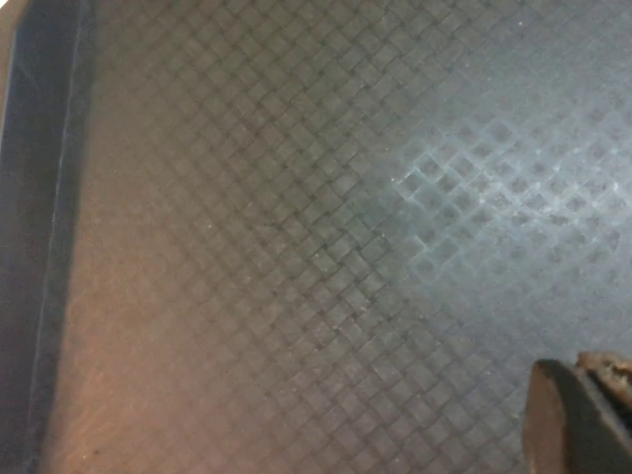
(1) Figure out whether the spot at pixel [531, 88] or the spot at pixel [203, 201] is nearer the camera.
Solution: the spot at pixel [531, 88]
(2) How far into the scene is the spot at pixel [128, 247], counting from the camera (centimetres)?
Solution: 30.3 cm
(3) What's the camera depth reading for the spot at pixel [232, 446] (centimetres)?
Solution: 27.1 cm
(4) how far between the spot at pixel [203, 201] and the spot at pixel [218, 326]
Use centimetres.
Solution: 6.2 cm
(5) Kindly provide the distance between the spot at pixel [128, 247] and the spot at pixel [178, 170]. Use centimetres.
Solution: 4.6 cm
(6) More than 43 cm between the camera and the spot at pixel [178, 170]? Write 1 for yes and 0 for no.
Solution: 0
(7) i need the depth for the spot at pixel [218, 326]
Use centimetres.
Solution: 28.2 cm
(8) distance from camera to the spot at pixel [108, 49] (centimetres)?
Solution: 32.5 cm
